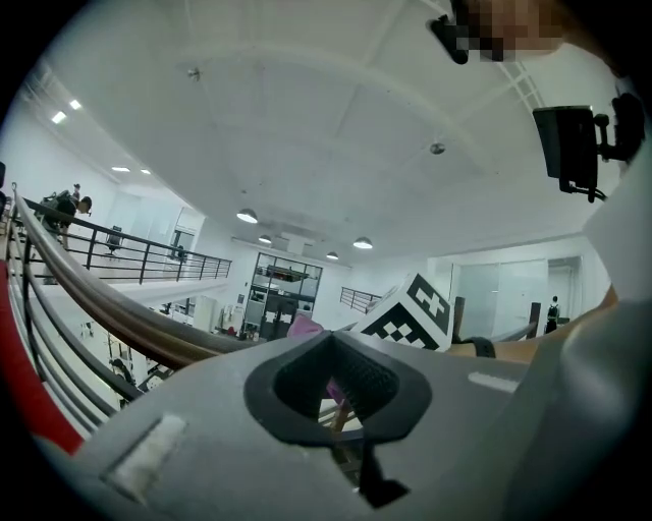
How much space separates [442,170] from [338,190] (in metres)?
2.557

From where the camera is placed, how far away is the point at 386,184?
11.056 feet

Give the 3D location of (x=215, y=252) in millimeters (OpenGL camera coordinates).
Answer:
(-4581, 125, -5450)

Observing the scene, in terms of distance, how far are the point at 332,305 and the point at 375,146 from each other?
7.390 meters

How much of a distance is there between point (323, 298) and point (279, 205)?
518.9cm

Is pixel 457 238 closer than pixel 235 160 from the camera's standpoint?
Yes

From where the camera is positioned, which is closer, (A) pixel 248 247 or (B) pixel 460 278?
(B) pixel 460 278

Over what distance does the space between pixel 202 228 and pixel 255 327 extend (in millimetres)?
5541

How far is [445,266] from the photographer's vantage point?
3.951 m

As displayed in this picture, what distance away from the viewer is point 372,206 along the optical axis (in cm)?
429.2

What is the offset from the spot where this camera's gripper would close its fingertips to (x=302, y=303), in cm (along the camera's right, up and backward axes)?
(-139.8, -251.4, -784.5)

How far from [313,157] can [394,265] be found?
12.900ft

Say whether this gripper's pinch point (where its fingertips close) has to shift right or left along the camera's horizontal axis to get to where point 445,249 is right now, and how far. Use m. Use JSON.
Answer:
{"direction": "right", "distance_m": 2.425}

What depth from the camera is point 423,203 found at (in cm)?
357.0

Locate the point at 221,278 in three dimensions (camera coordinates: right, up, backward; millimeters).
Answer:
(-4821, -1018, -6125)

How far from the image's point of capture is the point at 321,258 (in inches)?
314.07

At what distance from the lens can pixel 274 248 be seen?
749.6 centimetres

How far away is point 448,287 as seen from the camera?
3807 mm

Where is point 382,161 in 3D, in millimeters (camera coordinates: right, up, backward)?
(1106, 1928, -2741)

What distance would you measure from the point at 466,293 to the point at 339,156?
16.402 ft

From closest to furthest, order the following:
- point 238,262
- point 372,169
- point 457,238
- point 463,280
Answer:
point 457,238, point 372,169, point 463,280, point 238,262

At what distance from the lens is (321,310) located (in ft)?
25.975

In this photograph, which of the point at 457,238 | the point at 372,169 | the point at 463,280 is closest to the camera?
the point at 457,238

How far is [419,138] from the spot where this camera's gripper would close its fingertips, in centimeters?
314.1

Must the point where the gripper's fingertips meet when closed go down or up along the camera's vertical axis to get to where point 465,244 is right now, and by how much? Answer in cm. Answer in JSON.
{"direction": "up", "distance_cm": 26.3}

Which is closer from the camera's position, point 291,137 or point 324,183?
point 291,137

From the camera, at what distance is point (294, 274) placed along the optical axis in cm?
806.2
